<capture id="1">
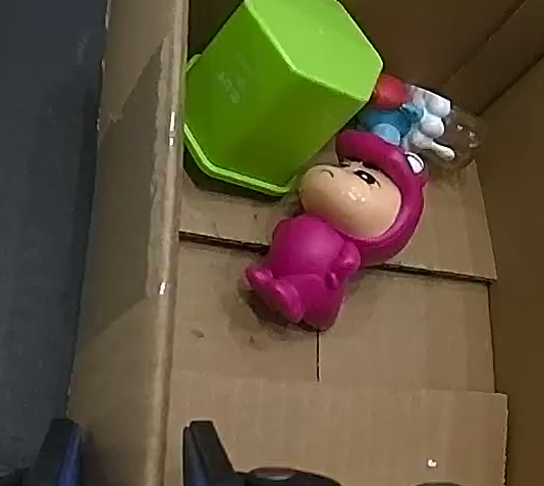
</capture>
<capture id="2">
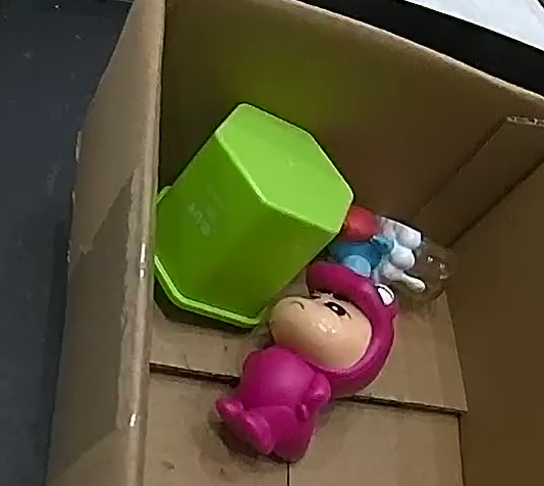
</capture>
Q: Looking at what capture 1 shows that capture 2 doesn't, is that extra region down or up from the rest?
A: down
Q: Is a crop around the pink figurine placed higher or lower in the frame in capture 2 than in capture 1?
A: lower
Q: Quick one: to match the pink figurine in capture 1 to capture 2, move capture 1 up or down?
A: down
